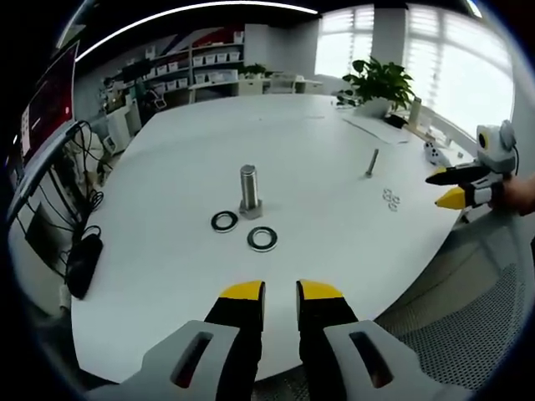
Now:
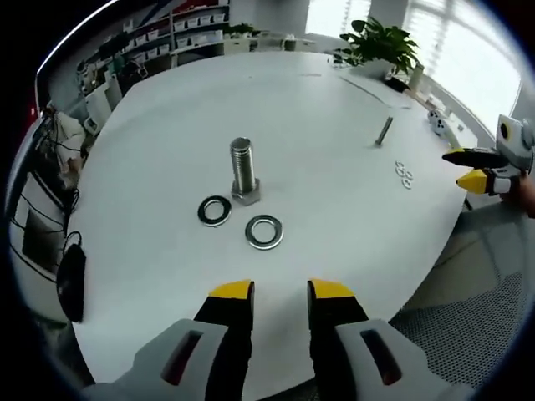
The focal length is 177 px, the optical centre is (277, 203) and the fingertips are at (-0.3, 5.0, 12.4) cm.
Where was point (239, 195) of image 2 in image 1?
[245, 211]
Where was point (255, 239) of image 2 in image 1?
[255, 244]
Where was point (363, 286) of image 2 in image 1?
[351, 290]
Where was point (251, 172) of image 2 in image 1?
[254, 192]
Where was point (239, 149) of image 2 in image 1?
[246, 172]
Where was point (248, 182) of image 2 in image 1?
[252, 200]
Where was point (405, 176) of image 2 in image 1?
[392, 200]
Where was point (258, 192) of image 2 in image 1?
[260, 209]
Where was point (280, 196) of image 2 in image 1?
[278, 213]
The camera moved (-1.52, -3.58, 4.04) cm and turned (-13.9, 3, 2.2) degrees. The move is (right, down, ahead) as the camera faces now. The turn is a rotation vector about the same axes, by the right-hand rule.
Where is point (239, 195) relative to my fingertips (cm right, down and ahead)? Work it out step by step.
In image 1: (245, 211)
Lens distortion: small
Corrected for the turn = (245, 211) rotated by (13.9, -3, -2.2) degrees = (234, 169)
Shift in y = 169 - 195 = -26 px
Pixels from centre = 169 - 203 = -34 px
Depth = (focal length * move down - pixels from centre * move ahead) / shift = (177 * (-3.58) - (-34) * 4.04) / (-26) = (-633.66 - (-137.36)) / (-26) = -496.3 / (-26) = 19.1 cm
Right of the camera = (x - centre x) * depth / focal length = (239 - 277) * 19.1 / 177 = -4.1 cm
Down from the camera = (y - centre y) * depth / focal length = (195 - 203) * 19.1 / 177 = -0.9 cm
Offset = (right, down, depth) - fingertips = (-4.1, -0.9, 19.1) - (-0.3, 5.0, 12.4) = (-3.8, -5.9, 6.7) cm
Would the fingertips close on that exact spot? no
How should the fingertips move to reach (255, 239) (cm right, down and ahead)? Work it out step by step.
In image 1: (255, 244)
Lens distortion: small
Corrected for the turn = (255, 244) rotated by (13.9, -3, -2.2) degrees = (247, 201)
Shift in y = 201 - 239 = -38 px
Pixels from centre = 201 - 203 = -2 px
Depth = (focal length * move down - pixels from centre * move ahead) / shift = (177 * (-3.58) - (-2) * 4.04) / (-38) = (-633.66 - (-8.08)) / (-38) = -625.58 / (-38) = 16.5 cm
Right of the camera = (x - centre x) * depth / focal length = (255 - 277) * 16.5 / 177 = -2.1 cm
Down from the camera = (y - centre y) * depth / focal length = (239 - 203) * 16.5 / 177 = 3.4 cm
Offset = (right, down, depth) - fingertips = (-2.1, 3.4, 16.5) - (-0.3, 5.0, 12.4) = (-1.8, -1.6, 4.1) cm
Would the fingertips close on that exact spot? no
